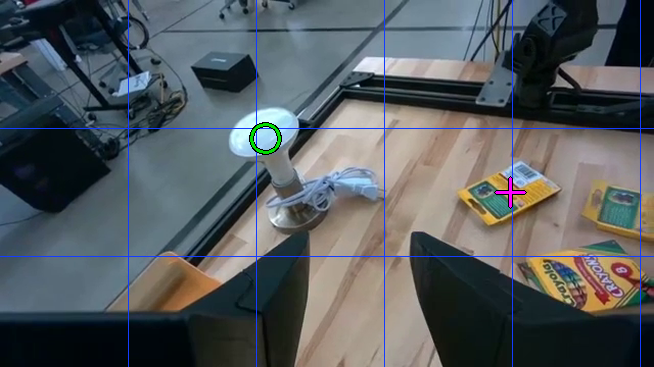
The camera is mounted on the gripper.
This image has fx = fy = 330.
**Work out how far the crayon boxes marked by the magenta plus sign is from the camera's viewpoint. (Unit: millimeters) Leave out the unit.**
453

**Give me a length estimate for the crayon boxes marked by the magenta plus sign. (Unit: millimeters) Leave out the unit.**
114

